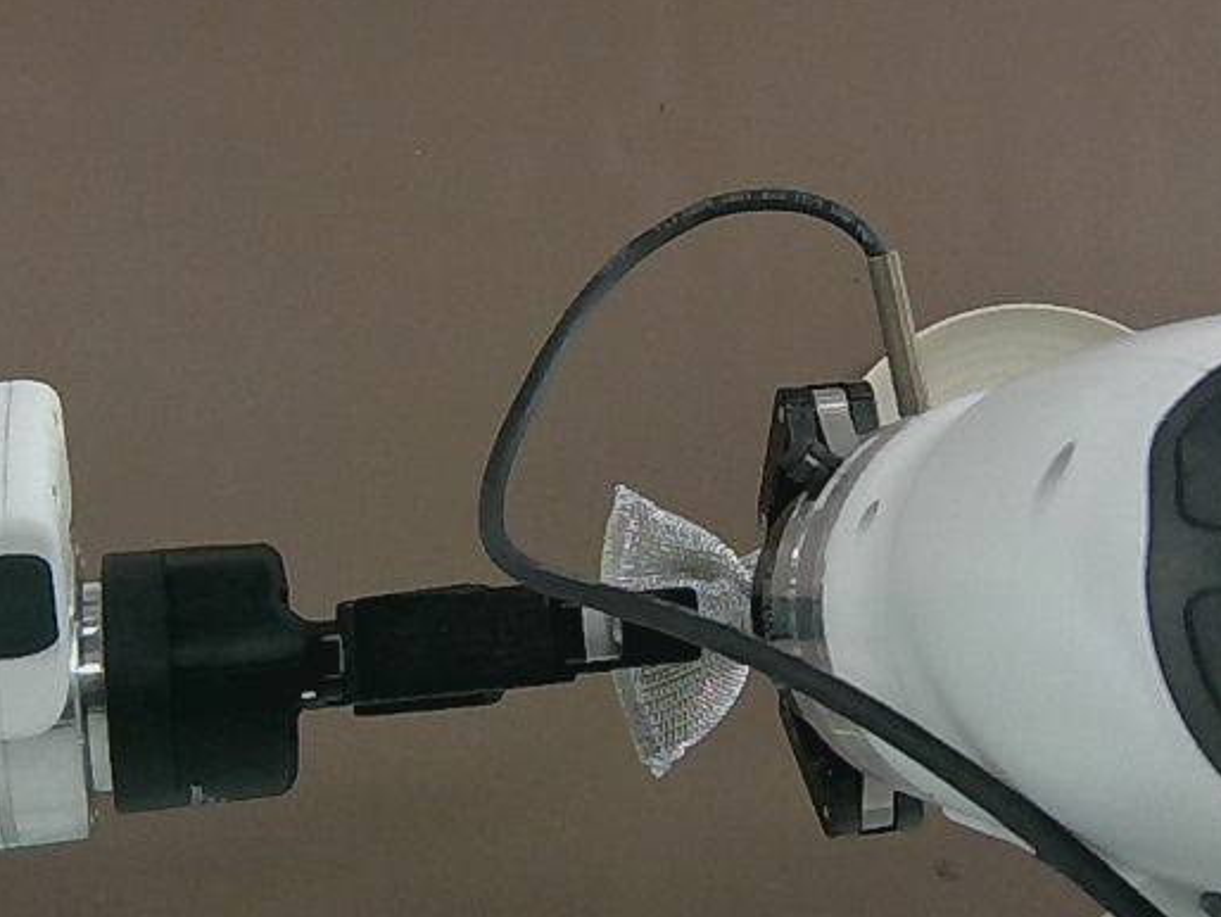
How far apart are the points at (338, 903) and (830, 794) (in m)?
0.455
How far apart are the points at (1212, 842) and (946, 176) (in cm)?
70.9
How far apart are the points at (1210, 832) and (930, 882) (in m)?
0.658
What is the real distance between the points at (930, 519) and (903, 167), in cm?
64.6
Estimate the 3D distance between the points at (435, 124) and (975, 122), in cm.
29.2
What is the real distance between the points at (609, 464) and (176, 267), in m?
0.257
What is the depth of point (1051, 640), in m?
0.217
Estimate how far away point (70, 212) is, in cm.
87.7
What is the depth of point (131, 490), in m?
0.853
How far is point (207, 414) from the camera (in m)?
0.861
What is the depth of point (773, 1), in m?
0.888
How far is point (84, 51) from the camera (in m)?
0.883
